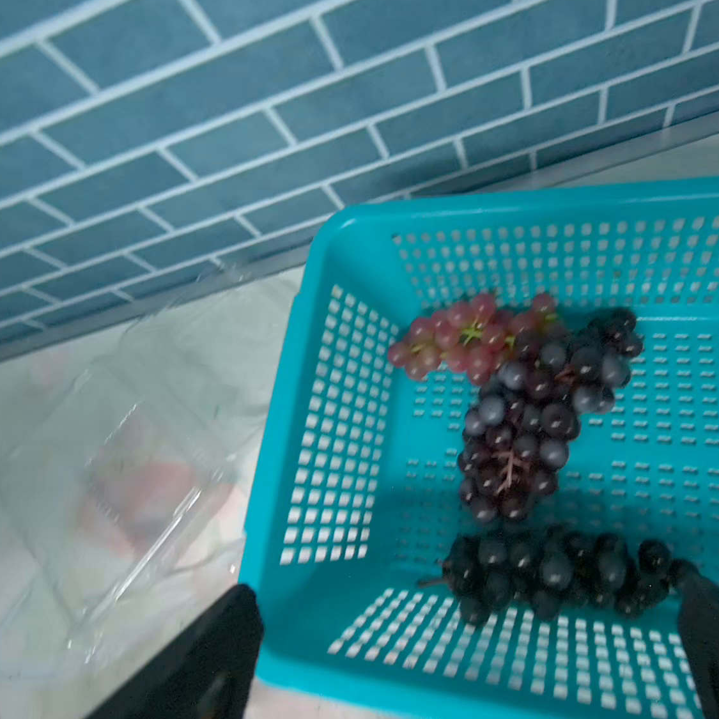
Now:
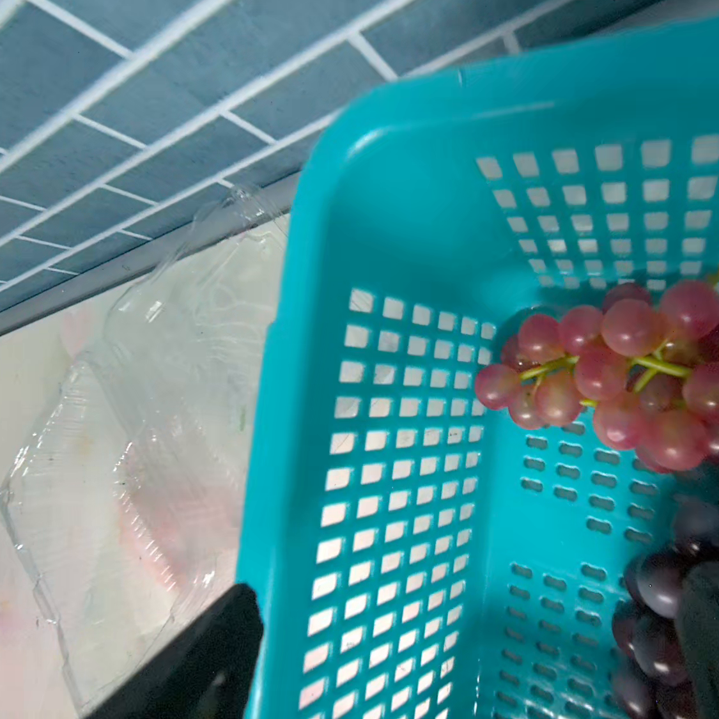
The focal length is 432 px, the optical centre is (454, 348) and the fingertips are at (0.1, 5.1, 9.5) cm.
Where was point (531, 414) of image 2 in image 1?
[417, 369]
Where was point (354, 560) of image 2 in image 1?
[321, 435]
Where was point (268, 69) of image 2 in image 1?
[274, 195]
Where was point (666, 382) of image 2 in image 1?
[476, 341]
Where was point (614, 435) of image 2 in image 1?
[459, 365]
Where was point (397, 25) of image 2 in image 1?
[348, 183]
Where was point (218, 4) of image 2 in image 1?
[258, 163]
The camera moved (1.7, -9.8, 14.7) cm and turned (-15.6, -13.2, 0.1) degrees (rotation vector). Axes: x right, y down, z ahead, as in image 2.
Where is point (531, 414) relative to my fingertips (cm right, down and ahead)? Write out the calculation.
Same point in image 1: (417, 369)
Lens distortion: small
With the camera's turn undone = (417, 369) rotated by (15.6, 13.2, -0.1) degrees = (518, 249)
Disparity in y = 249 − 414 = -165 px
Pixels from centre = 249 − 348 = -99 px
Depth = (focal length × move down − pixels from centre × move ahead) ÷ disparity = (432 × (-9.8) − (-99) × 14.7) ÷ (-165) = (-4233.6 − (-1455.3)) ÷ (-165) = -2778.3 ÷ (-165) = 16.8 cm
Right of the camera ≈ 3.0 cm
Down from the camera ≈ 2.4 cm
Offset = (right, down, depth) − fingertips = (3.0, 2.4, 16.8) − (0.1, 5.1, 9.5) = (2.9, -2.7, 7.3) cm
Would the fingertips close on that exact spot? no
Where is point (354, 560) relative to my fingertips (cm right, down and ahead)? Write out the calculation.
Same point in image 1: (321, 435)
Lens distortion: small
With the camera's turn undone = (321, 435) rotated by (15.6, 13.2, -0.1) degrees = (426, 315)
Disparity in y = 315 − 560 = -245 px
Pixels from centre = 315 − 348 = -33 px
Depth = (focal length × move down − pixels from centre × move ahead) ÷ disparity = (432 × (-9.8) − (-33) × 14.7) ÷ (-245) = (-4233.6 − (-485.1)) ÷ (-245) = -3748.5 ÷ (-245) = 15.3 cm
Right of the camera ≈ -3.6 cm
Down from the camera ≈ 7.0 cm
Offset = (right, down, depth) − fingertips = (-3.6, 7.0, 15.3) − (0.1, 5.1, 9.5) = (-3.7, 1.9, 5.8) cm
Would the fingertips close on that exact spot? no
